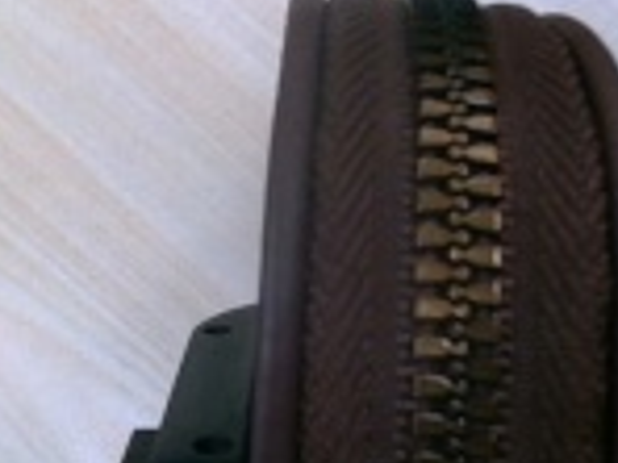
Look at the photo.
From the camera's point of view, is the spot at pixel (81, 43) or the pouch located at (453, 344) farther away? the spot at pixel (81, 43)
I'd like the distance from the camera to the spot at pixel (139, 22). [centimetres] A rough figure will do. 17 cm
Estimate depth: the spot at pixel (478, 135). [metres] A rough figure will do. 0.07 m
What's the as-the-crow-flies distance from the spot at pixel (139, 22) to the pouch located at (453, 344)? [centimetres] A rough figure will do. 12 cm
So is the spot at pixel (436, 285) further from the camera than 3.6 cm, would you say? yes
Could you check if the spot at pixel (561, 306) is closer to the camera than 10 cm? yes
